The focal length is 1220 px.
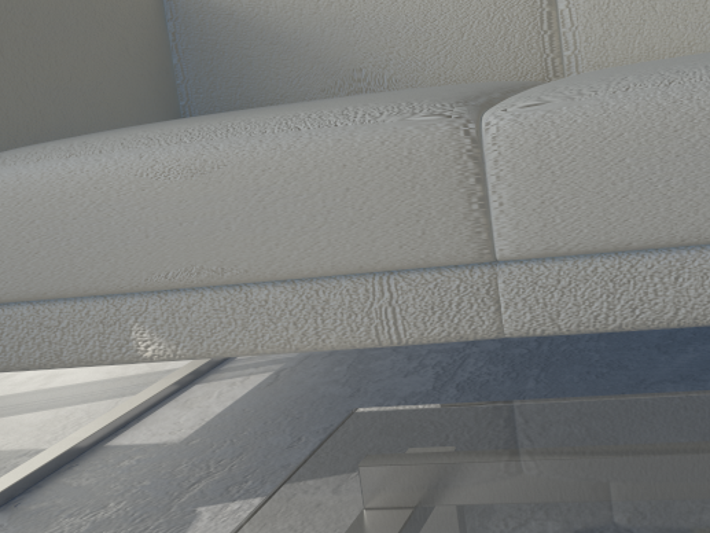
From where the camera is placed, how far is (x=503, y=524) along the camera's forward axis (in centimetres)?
56

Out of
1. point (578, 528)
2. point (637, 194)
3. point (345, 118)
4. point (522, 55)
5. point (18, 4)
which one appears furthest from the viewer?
point (522, 55)

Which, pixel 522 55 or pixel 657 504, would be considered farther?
pixel 522 55

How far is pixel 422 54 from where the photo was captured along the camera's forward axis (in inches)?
65.5

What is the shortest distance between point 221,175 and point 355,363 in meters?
0.68

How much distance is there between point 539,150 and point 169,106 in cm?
85

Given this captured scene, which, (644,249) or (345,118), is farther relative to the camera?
(345,118)

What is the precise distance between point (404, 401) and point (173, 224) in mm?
481

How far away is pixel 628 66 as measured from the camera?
1.20 meters

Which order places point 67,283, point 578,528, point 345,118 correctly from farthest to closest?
point 67,283
point 345,118
point 578,528

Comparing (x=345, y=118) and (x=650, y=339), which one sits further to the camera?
(x=650, y=339)

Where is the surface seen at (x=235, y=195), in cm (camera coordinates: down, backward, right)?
(-7, -112, -11)

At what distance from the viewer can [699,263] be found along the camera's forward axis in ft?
3.38

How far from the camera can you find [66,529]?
1.22 metres

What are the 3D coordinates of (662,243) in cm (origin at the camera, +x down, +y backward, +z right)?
(-2, -102, 26)

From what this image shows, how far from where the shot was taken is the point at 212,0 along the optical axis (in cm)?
174

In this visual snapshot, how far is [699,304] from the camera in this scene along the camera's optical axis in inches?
40.8

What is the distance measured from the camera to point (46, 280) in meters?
1.20

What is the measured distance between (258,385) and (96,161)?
611 mm

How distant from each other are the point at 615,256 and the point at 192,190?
1.28ft

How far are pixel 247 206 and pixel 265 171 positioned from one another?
4 cm

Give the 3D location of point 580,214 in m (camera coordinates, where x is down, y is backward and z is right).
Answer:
(-0.04, -1.04, 0.19)

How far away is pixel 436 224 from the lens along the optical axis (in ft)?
3.54
